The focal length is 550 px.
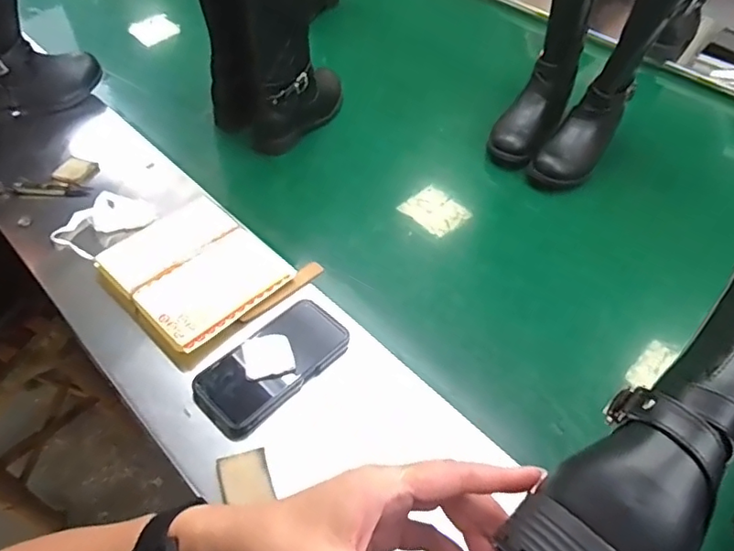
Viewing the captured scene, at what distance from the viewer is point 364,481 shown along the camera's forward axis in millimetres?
266

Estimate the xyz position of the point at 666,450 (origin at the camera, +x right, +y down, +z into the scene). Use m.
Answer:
(0.130, 0.076, 0.248)

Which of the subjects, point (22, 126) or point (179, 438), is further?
point (22, 126)

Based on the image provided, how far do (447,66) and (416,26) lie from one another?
13.2 cm

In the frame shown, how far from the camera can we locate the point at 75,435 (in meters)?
1.286

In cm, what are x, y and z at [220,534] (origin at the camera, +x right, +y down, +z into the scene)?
(-7.3, 12.9, 26.7)

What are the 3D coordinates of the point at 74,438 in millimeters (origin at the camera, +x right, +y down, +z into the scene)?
(-715, 399, 1288)

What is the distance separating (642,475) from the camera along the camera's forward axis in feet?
0.803

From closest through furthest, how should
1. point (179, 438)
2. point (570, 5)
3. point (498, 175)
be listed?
point (179, 438) < point (570, 5) < point (498, 175)

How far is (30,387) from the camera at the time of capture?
1.268 metres

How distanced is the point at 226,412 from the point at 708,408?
40.9 centimetres

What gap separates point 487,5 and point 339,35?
380 millimetres

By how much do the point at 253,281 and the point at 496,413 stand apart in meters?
0.309

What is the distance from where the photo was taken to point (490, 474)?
27.3cm

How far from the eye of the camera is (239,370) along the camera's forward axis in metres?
0.558

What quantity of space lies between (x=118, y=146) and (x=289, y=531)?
0.915 m

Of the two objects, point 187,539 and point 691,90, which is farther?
point 691,90

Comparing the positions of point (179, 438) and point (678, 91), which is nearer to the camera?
point (179, 438)

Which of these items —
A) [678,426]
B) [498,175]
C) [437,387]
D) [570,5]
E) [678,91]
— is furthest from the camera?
[678,91]

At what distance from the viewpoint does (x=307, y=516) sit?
25.5 centimetres

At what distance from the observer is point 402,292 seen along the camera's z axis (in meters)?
0.702

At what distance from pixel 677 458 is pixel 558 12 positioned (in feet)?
2.382

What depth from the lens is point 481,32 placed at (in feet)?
4.721
